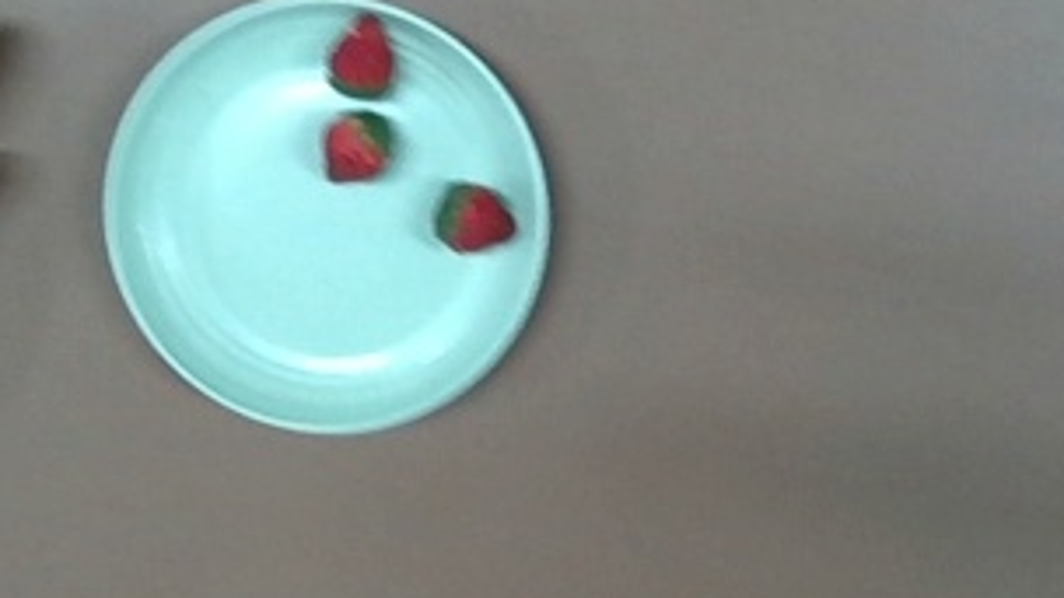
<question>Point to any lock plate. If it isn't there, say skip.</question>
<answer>skip</answer>
<question>Point to any berries. If it isn't there, say skip.</question>
<answer>column 365, row 61</answer>
